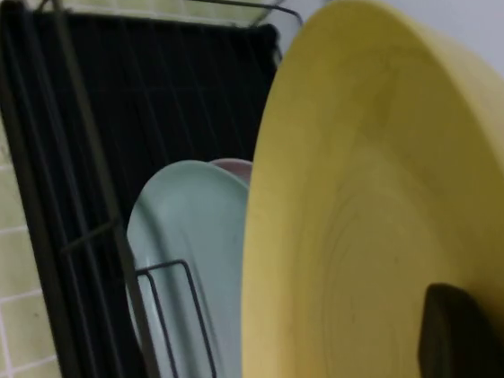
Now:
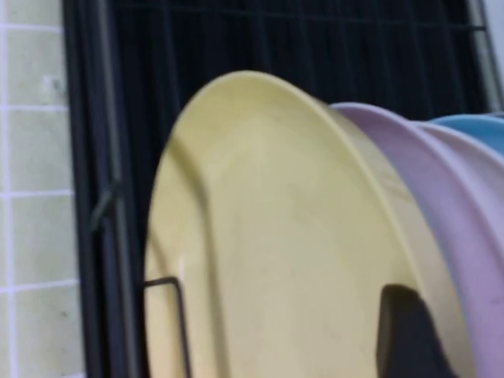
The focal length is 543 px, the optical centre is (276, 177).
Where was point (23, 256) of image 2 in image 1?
[0, 277]
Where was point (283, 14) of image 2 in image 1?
[160, 87]
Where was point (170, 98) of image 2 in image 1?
[89, 153]
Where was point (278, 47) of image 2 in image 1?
[159, 110]
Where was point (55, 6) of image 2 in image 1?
out of view
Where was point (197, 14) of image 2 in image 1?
[100, 91]
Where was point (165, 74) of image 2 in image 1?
[84, 136]
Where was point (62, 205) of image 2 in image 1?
[21, 237]
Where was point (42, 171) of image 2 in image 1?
[3, 214]
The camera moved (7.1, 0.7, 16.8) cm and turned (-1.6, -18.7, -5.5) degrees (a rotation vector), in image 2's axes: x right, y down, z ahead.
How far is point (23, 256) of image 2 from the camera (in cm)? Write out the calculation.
In image 1: (0, 277)
Lens distortion: small
Corrected for the turn = (0, 277) rotated by (1.6, 18.7, 5.5) degrees = (191, 236)
Disparity in x = 191 - 23 = 168 px
Pixels from centre = 191 - 276 = -85 px
Depth = (focal length * move right - pixels from centre * move ahead) / disparity = (543 * 7.1 - (-85) * 16.8) / 168 = (3855.3 - (-1428)) / 168 = 5283.3 / 168 = 31.4 cm
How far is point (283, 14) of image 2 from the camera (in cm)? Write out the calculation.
In image 1: (160, 87)
Lens distortion: small
Corrected for the turn = (160, 87) rotated by (1.6, 18.7, 5.5) degrees = (349, 70)
Disparity in x = 349 - 283 = 66 px
Pixels from centre = 349 - 276 = 73 px
Depth = (focal length * move right - pixels from centre * move ahead) / disparity = (543 * 7.1 - 73 * 16.8) / 66 = (3855.3 - 1226.4) / 66 = 2628.9 / 66 = 39.8 cm
